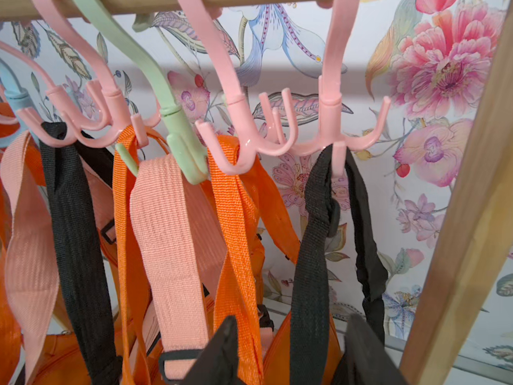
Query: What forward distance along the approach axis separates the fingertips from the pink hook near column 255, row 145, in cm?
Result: 9 cm
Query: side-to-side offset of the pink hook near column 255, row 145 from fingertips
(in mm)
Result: left 23 mm
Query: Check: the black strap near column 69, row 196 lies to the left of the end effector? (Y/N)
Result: Y
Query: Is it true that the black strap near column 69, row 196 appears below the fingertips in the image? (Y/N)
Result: N
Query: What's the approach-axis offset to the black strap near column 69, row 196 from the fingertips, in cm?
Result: 12 cm
